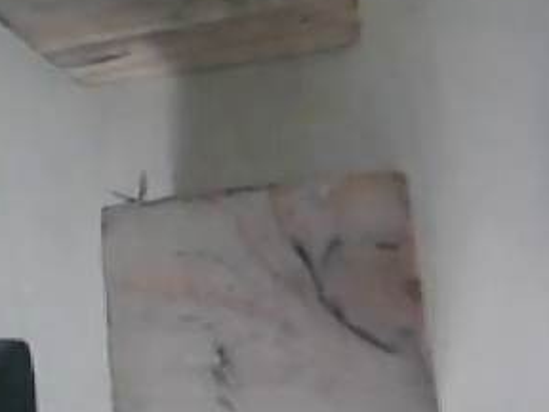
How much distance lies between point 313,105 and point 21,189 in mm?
51

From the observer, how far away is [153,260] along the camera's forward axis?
11.8 cm

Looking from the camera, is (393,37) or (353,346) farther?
(393,37)

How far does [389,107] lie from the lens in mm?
155

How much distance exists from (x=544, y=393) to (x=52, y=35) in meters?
0.091

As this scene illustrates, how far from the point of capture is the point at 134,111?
16.1 cm

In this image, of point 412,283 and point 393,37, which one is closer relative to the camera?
point 412,283

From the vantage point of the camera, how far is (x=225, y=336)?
0.380 ft

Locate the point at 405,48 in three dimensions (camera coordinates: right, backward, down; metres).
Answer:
(0.022, -0.156, -0.026)

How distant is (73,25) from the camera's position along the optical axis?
0.132 meters

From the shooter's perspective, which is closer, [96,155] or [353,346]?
[353,346]

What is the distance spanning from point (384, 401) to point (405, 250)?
0.059 feet

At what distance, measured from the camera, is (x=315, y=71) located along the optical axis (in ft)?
0.516

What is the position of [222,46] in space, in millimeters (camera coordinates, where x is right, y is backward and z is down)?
(-8, -149, -25)

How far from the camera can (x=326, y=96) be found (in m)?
0.156

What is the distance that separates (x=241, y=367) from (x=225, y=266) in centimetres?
1.2

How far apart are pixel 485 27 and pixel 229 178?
50 mm

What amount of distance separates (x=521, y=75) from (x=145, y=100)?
63 mm

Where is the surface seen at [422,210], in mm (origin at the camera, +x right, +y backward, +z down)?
(24, -152, 1)

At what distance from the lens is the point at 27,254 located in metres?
0.160

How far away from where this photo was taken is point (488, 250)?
15.0cm
